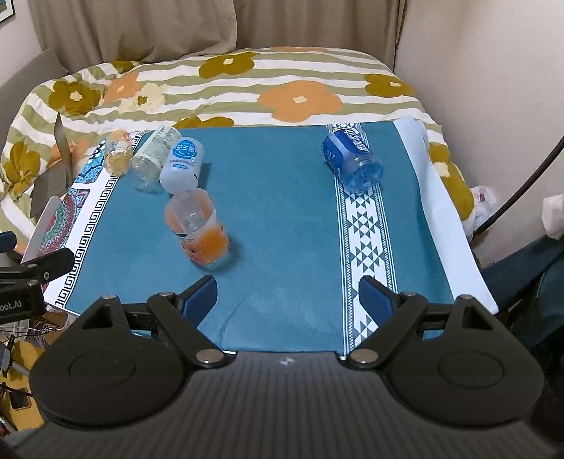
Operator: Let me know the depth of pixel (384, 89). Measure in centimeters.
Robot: 89.5 cm or so.
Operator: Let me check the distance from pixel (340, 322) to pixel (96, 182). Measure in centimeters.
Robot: approx 49.9 cm
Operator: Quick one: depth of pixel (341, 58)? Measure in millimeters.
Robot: The camera is 1086 mm from pixel (341, 58).
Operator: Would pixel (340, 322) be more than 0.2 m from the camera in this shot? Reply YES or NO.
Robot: YES
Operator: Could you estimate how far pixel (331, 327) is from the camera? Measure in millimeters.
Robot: 276 mm, roughly.
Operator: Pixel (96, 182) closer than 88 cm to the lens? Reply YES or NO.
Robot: YES
